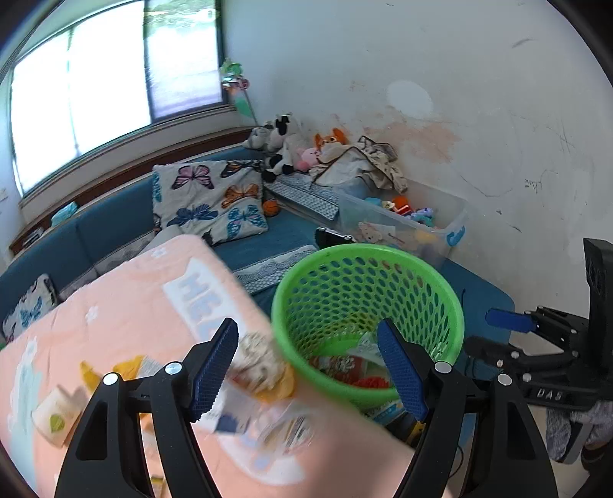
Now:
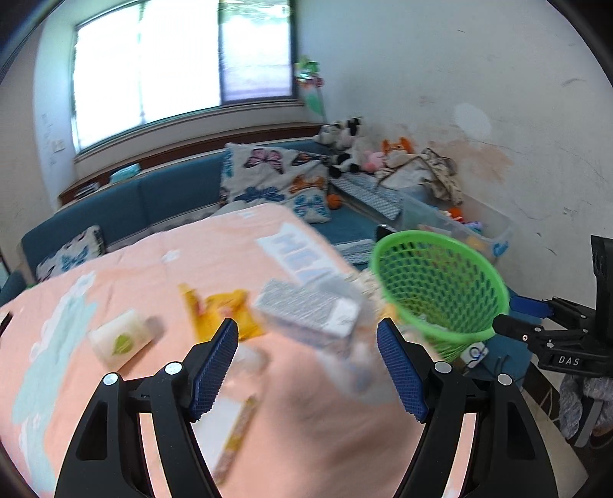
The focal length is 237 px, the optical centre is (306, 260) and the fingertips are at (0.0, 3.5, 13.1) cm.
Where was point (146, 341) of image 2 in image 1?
[75, 416]
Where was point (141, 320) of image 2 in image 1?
[67, 396]
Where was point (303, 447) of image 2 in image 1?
out of view
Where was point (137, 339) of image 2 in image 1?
[66, 416]
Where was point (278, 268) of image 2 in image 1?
[179, 321]
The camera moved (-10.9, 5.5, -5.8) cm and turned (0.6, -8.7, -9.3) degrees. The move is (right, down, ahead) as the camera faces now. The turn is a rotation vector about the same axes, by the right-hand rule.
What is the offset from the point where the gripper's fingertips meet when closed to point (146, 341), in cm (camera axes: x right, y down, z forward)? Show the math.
Same point in image 1: (75, 416)
Lens distortion: too large to triangulate
Estimated depth ≈ 24.5 cm
Right of the camera ≈ -20.9 cm
Down from the camera ≈ 10.6 cm
From the fingertips = (right, down, depth) - fingertips = (-20.9, 10.6, 24.5) - (0.0, 3.5, 13.1) = (-20.9, 7.1, 11.4) cm
Would the fingertips close on that exact spot? no
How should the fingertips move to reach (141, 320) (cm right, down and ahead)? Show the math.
Same point in image 1: (67, 396)
Lens distortion: too large to triangulate
Estimated depth ≈ 24.1 cm
Right of the camera ≈ -21.0 cm
Down from the camera ≈ 7.7 cm
From the fingertips = (right, down, depth) - fingertips = (-21.0, 7.7, 24.1) - (0.0, 3.5, 13.1) = (-21.0, 4.2, 11.0) cm
Would the fingertips close on that exact spot? no
